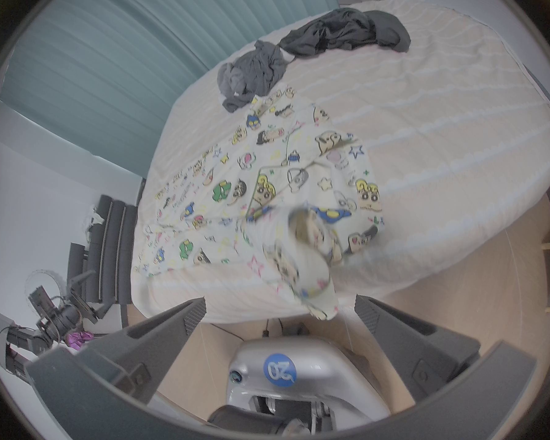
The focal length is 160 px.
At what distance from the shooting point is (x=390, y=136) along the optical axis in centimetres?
19.6

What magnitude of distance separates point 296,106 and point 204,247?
0.336 metres

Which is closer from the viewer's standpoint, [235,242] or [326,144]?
[326,144]

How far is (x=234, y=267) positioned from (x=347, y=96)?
15.29 inches

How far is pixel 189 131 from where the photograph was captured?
1.802 feet

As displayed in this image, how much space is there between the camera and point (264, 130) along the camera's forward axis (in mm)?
316

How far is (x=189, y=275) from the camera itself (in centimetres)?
30.0

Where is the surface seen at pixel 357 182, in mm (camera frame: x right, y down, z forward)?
(112, -51, 198)

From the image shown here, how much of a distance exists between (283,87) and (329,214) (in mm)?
349

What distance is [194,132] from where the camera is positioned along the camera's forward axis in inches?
20.44

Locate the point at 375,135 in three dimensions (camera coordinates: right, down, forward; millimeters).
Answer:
(159, -133, 208)

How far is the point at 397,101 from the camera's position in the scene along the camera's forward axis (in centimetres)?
20.1

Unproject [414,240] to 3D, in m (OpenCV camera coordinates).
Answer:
(0.174, 0.025, 0.157)

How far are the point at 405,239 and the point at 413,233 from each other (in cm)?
1.4

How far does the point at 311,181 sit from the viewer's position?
0.767 feet

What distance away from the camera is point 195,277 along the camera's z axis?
29.1 cm

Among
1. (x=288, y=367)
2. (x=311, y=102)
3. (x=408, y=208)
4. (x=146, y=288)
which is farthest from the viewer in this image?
(x=146, y=288)

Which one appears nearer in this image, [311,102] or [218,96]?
[311,102]

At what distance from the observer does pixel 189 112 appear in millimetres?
659

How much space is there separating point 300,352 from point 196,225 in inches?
15.68

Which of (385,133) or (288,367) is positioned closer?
(385,133)

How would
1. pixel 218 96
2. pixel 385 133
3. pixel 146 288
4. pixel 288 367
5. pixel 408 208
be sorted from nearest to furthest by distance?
pixel 408 208
pixel 385 133
pixel 288 367
pixel 146 288
pixel 218 96

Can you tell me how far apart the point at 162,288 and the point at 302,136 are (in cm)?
46.8
